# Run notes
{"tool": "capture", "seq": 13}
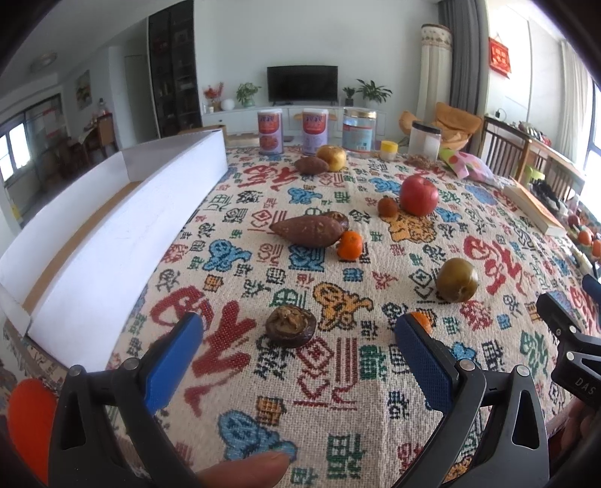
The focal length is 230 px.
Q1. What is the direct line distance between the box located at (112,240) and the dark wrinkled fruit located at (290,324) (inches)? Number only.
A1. 7.3

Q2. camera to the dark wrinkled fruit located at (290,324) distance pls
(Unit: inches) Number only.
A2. 6.8

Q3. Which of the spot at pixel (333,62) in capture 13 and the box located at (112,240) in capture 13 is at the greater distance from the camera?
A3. spot at pixel (333,62) in capture 13

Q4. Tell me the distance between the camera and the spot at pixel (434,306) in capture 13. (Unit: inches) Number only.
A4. 8.1

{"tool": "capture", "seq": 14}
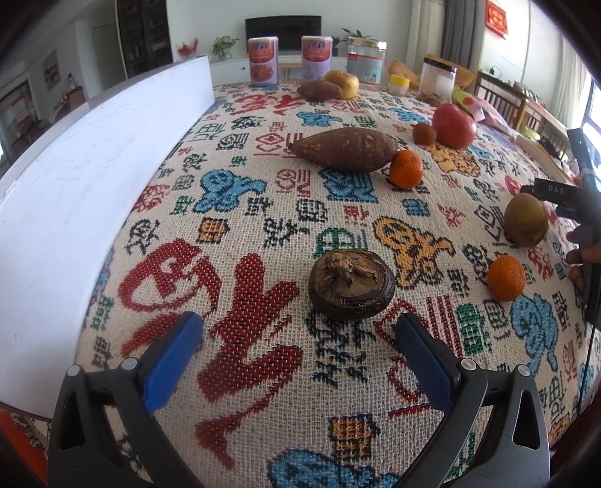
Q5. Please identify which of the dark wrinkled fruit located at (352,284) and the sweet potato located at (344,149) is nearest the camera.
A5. dark wrinkled fruit

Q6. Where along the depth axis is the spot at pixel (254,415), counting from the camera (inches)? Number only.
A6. 3.2

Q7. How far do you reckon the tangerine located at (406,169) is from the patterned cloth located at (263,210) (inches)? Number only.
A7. 4.4

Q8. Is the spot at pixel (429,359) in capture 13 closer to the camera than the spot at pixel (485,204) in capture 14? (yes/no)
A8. yes

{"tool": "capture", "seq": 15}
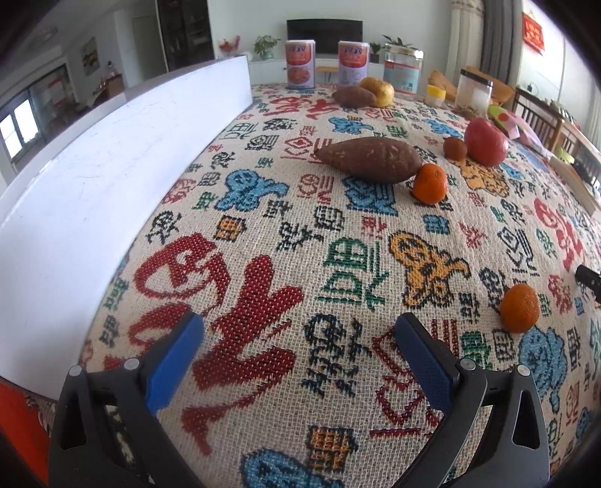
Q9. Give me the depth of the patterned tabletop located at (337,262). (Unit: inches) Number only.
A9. 5.3

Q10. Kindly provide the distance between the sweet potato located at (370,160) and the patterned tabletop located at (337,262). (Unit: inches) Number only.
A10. 3.3

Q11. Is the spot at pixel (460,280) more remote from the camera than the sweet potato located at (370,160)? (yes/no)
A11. no

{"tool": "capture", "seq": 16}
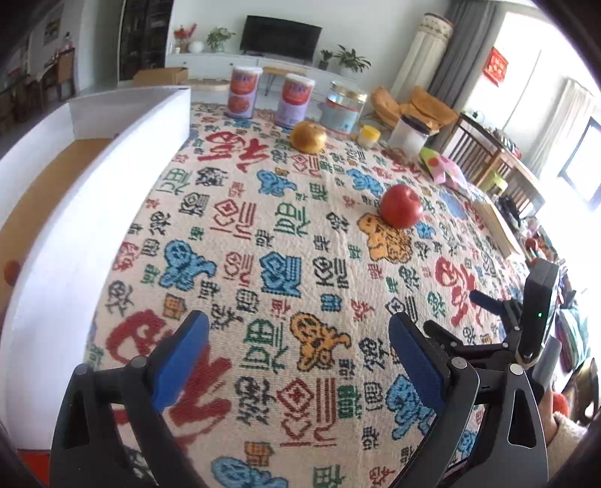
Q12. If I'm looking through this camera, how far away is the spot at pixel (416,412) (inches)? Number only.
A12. 6.6

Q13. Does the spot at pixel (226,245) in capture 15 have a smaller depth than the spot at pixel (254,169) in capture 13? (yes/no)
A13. yes

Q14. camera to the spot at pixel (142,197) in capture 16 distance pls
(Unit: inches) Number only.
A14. 9.4

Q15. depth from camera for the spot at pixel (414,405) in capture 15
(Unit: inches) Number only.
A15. 3.2

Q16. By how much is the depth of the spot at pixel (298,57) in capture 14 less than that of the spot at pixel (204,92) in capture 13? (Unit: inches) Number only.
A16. 17.3

